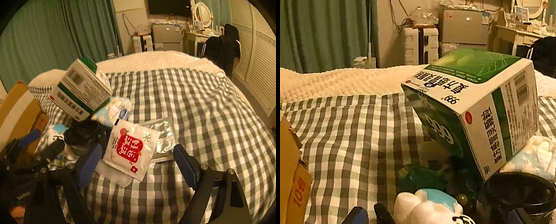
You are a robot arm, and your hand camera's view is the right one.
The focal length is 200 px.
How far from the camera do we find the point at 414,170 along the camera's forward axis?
0.188 meters

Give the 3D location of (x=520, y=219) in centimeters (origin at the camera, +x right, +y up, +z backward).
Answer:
(5.1, -5.2, -7.9)

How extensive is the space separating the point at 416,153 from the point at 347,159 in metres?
0.077

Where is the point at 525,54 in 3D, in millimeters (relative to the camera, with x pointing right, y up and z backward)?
(876, 534, -1475)

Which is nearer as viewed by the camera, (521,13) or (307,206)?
(307,206)

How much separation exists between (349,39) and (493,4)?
4.733 ft

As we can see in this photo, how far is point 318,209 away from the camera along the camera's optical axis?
6.06 inches

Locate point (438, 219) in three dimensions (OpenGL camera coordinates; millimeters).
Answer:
(11, -63, -104)

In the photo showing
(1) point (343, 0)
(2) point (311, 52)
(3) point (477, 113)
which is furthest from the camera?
(2) point (311, 52)

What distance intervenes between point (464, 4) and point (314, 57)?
5.090 ft

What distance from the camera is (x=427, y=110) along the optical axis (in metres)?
0.153

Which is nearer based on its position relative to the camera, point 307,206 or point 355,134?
point 307,206

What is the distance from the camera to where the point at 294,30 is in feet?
5.321

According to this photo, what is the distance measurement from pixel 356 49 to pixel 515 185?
2011 mm

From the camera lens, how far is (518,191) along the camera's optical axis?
0.423 ft

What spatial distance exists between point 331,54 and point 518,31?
175.1cm

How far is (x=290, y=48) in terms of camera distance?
5.497 ft

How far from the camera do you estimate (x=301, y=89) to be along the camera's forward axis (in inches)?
13.35

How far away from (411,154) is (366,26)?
1.867 meters

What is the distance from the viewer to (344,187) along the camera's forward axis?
17.1 cm

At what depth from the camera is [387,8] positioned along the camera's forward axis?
170.4 centimetres

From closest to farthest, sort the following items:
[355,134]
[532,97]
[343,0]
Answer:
[532,97] < [355,134] < [343,0]

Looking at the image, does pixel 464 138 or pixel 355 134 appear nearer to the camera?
pixel 464 138
